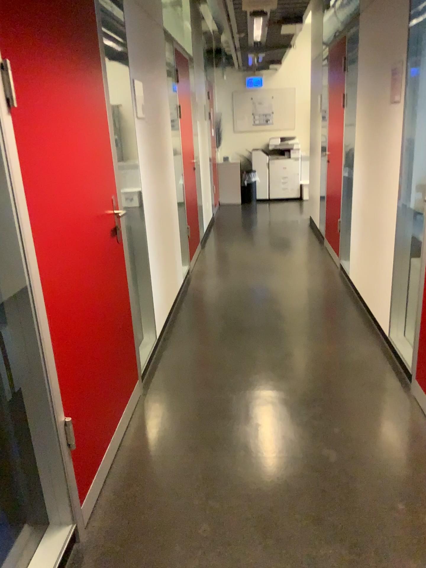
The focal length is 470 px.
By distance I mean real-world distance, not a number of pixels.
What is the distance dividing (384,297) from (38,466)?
7.30ft

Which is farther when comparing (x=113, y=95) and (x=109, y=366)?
(x=113, y=95)

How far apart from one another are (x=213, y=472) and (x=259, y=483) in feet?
0.69

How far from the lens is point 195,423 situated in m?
2.38

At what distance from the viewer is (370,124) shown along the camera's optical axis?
3.31m

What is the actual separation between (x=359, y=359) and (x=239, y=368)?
736 mm

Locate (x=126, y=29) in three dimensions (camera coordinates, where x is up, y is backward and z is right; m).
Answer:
(1.40, -2.65, -0.48)

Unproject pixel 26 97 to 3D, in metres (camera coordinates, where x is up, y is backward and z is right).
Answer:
(0.54, -1.42, -0.56)

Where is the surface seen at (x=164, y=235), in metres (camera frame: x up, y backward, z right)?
(0.32, -3.51, -0.36)

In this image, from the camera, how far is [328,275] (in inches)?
173

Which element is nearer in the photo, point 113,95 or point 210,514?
point 210,514

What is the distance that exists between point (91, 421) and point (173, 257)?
2.21 meters

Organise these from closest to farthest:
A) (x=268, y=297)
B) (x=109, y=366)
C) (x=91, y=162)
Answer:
(x=91, y=162)
(x=109, y=366)
(x=268, y=297)

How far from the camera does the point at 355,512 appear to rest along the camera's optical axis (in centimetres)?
179

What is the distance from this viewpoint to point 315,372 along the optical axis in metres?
2.79

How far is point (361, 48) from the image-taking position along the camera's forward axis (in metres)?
3.48

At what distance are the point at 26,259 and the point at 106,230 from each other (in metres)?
0.82

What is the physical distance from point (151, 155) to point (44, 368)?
2.00 meters

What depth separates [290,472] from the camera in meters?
2.01

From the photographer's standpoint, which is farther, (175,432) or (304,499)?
(175,432)

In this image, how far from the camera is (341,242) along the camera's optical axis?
437 cm

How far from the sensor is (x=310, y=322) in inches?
137

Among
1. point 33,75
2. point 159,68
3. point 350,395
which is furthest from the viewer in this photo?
point 159,68
